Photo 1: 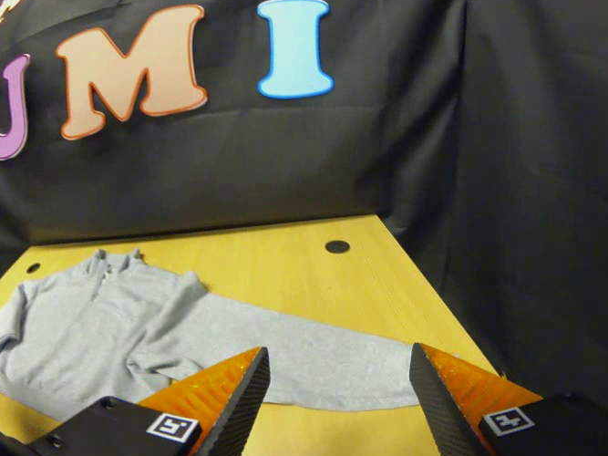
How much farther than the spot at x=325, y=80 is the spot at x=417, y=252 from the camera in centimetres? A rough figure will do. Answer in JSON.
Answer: {"value_cm": 35}
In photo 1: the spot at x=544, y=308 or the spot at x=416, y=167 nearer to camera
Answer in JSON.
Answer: {"value": "spot at x=544, y=308"}
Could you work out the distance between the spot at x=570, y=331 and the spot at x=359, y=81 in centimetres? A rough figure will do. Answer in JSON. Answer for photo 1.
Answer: {"value_cm": 96}
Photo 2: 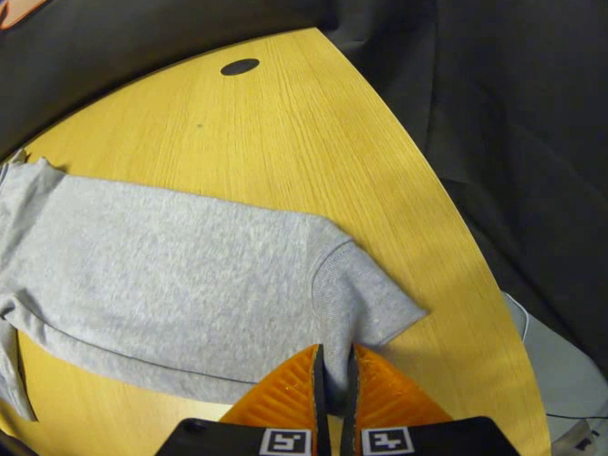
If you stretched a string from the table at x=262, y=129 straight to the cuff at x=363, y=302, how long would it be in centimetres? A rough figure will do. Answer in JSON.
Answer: {"value_cm": 22}
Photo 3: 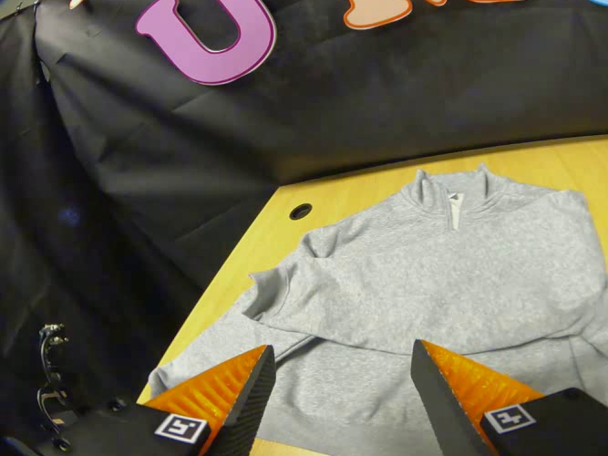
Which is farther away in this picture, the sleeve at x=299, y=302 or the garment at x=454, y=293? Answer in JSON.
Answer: {"value": "sleeve"}
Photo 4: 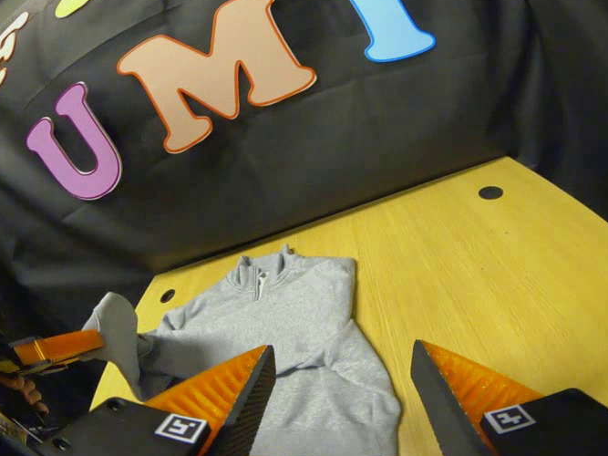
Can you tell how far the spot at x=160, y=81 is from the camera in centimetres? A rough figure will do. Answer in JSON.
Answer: {"value_cm": 53}
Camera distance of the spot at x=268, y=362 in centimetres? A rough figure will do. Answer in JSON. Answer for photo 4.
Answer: {"value_cm": 13}
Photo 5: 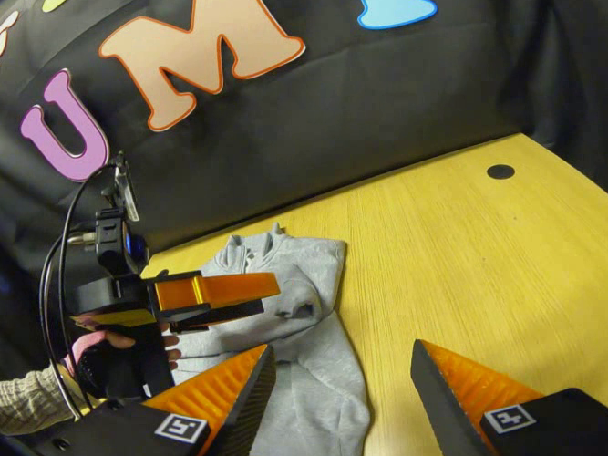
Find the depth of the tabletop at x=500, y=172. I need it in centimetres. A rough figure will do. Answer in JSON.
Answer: {"value_cm": 44}
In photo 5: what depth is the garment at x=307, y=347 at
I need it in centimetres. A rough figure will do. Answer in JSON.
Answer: {"value_cm": 33}
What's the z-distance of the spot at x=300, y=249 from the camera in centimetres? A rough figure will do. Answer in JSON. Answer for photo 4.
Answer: {"value_cm": 65}
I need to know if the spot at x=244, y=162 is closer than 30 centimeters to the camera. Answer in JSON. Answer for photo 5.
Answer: {"value": false}
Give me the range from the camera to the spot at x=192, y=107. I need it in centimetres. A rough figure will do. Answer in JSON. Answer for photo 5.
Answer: {"value_cm": 55}
